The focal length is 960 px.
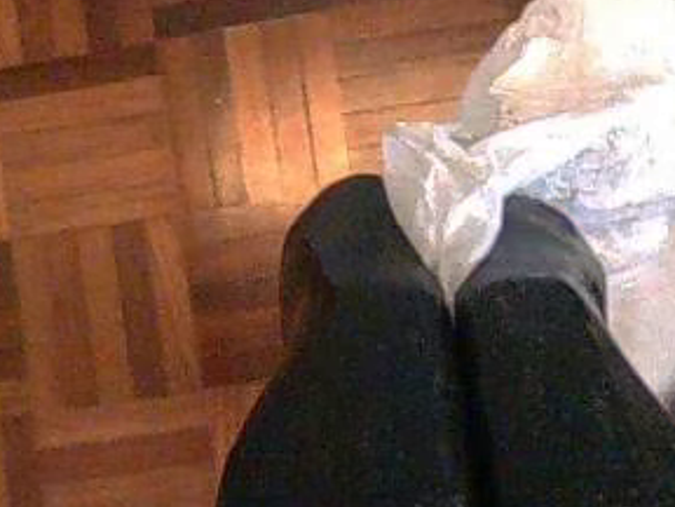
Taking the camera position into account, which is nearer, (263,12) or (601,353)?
(601,353)

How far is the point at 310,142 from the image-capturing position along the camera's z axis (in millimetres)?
655

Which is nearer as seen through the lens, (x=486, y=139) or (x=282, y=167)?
(x=486, y=139)

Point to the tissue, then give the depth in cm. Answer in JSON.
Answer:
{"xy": [622, 153], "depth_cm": 10.5}

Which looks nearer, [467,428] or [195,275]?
[467,428]

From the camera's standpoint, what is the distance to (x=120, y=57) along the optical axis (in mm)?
663

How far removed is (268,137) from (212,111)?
4.4cm

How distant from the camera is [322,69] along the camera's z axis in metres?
0.65

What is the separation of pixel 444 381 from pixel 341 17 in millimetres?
609

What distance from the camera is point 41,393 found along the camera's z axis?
676 millimetres

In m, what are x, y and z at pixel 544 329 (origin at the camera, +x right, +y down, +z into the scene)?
(0.015, 0.005, 0.068)

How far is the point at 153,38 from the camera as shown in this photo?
0.66 meters

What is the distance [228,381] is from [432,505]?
24.28 inches

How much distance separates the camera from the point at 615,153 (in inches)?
4.09

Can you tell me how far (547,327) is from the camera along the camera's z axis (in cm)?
6.8

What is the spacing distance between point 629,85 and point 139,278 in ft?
1.93

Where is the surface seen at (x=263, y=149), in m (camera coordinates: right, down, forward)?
(-0.052, -0.074, 0.658)

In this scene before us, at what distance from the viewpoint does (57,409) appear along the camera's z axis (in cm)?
67.5
